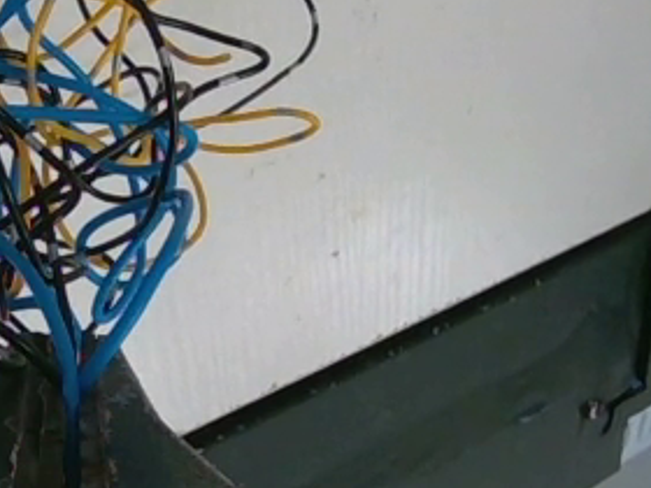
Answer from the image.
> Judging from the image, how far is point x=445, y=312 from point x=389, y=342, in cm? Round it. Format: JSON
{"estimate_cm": 3}
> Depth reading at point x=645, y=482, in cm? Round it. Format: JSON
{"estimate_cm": 54}
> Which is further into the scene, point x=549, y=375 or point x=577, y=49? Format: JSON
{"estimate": "point x=549, y=375"}
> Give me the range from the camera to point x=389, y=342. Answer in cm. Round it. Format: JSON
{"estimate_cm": 37}
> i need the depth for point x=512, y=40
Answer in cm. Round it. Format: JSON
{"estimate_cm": 34}
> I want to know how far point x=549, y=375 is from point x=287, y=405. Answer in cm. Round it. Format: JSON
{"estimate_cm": 14}
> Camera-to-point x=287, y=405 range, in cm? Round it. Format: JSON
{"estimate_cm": 34}
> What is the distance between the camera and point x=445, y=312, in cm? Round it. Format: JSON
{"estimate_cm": 38}
